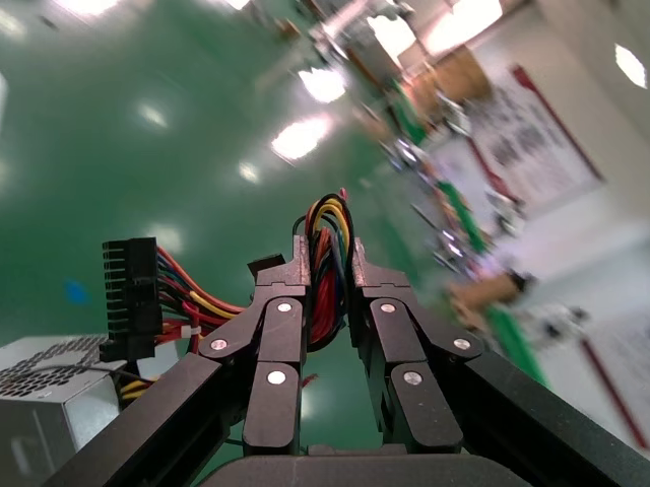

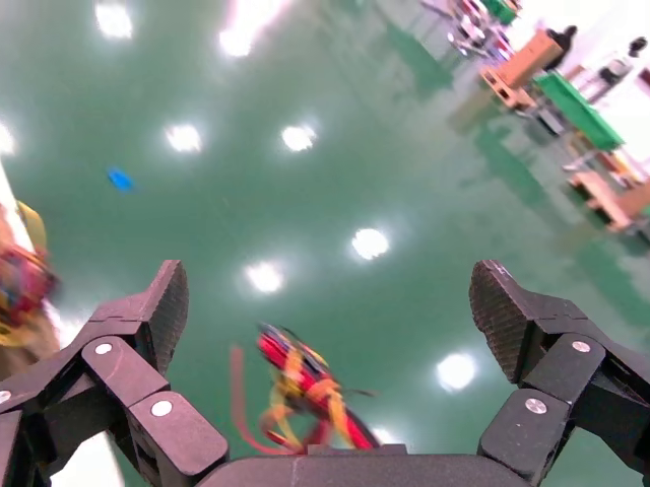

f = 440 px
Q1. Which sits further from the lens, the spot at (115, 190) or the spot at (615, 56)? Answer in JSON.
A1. {"estimate": "spot at (615, 56)"}

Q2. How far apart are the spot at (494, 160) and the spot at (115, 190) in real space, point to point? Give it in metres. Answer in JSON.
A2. {"estimate_m": 3.46}

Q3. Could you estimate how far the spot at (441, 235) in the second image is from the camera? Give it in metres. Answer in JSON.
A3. {"estimate_m": 2.66}

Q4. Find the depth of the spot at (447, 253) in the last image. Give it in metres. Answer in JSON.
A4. {"estimate_m": 2.58}

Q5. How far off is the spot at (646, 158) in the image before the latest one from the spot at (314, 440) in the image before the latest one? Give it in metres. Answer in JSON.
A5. {"estimate_m": 6.55}

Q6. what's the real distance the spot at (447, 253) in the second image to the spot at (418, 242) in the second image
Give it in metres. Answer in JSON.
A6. {"estimate_m": 0.23}

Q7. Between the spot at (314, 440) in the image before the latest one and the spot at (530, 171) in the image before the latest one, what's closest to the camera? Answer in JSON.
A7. {"estimate": "spot at (314, 440) in the image before the latest one"}

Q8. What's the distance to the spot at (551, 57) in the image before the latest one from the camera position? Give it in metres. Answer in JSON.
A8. {"estimate_m": 7.24}

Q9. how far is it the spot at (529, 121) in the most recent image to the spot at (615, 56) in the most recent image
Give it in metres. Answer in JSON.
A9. {"estimate_m": 1.10}

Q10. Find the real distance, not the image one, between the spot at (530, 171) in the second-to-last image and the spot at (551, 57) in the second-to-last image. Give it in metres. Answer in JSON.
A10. {"estimate_m": 1.86}

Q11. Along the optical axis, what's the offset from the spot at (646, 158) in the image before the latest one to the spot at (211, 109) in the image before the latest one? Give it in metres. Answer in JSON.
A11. {"estimate_m": -3.47}

